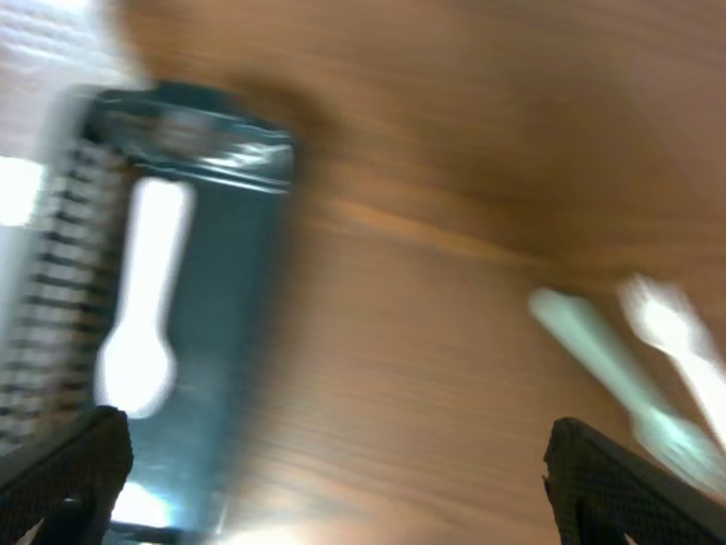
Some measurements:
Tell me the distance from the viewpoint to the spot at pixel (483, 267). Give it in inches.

14 inches or so.

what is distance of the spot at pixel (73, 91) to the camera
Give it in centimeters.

Roughly 34 centimeters from the viewpoint.

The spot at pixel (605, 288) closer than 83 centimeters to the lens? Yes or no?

yes

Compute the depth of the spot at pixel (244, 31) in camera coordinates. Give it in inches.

Close to 14 inches.

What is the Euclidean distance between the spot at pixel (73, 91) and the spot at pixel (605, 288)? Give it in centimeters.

Around 41 centimeters, point to point.

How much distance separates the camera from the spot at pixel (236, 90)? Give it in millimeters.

The depth is 356 millimeters.

